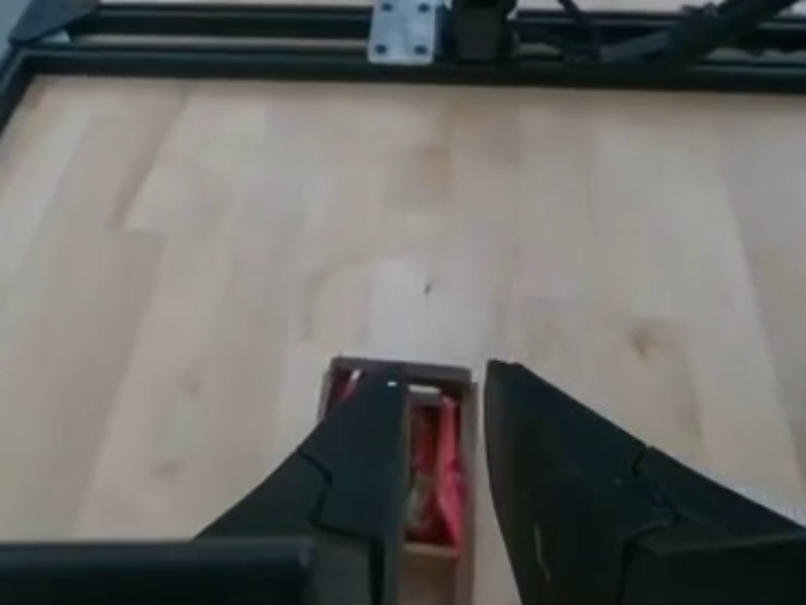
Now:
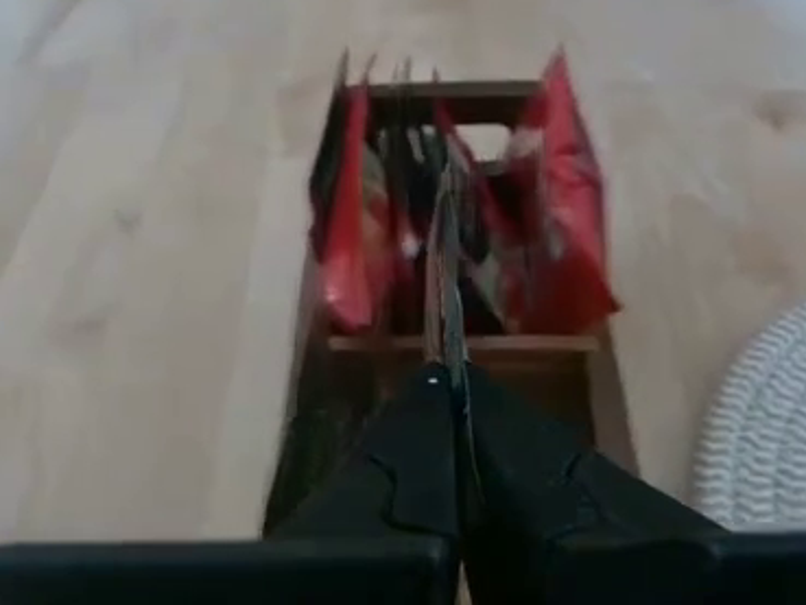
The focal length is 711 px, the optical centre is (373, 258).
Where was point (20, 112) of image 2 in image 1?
[114, 277]
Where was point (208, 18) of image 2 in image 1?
[250, 196]
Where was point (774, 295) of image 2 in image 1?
hidden
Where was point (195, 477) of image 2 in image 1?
hidden
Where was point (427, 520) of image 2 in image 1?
on the gripper
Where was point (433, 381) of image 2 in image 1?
on the gripper
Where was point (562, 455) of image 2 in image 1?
on the gripper
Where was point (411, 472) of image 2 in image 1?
on the gripper
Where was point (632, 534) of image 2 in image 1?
on the gripper
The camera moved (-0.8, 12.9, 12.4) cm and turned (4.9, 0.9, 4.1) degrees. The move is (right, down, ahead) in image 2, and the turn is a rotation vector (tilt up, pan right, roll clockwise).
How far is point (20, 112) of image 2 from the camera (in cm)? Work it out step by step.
In image 1: (114, 277)
Lens distortion: small
With the camera's turn undone = (114, 277) rotated by (-4.9, -0.9, -4.1) degrees = (104, 358)
Shift in y = 358 - 112 = 246 px
Pixels from centre = 358 - 258 = 100 px
Depth = (focal length * move down - pixels from centre * move ahead) / shift = (711 * 12.9 - 100 * 12.4) / 246 = (9171.9 - 1240) / 246 = 7931.9 / 246 = 32.2 cm
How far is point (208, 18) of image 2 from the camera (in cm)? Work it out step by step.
In image 1: (250, 196)
Lens distortion: small
With the camera's turn undone = (250, 196) rotated by (-4.9, -0.9, -4.1) degrees = (237, 266)
Shift in y = 266 - 18 = 248 px
Pixels from centre = 266 - 258 = 8 px
Depth = (focal length * move down - pixels from centre * move ahead) / shift = (711 * 12.9 - 8 * 12.4) / 248 = (9171.9 - 99.2) / 248 = 9072.7 / 248 = 36.6 cm
